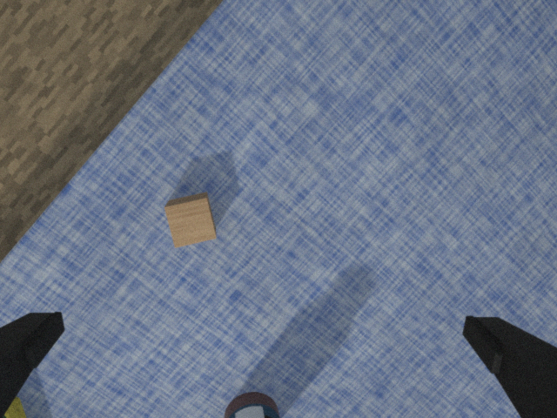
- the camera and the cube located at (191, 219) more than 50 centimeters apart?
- nope
